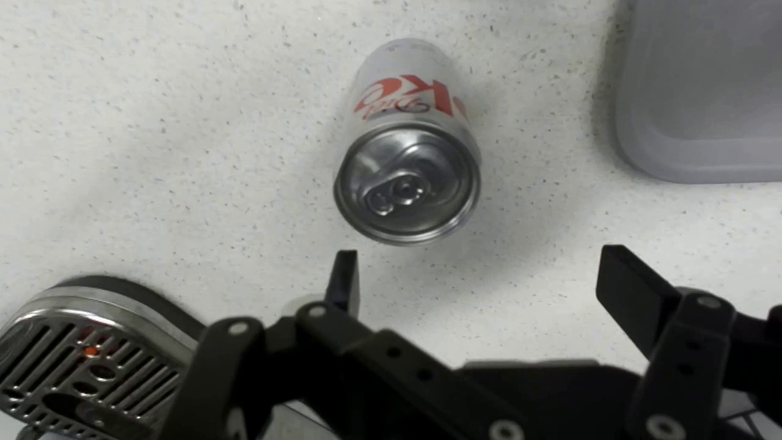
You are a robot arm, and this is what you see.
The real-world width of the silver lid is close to 0.051 m.
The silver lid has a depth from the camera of 0.159 m.
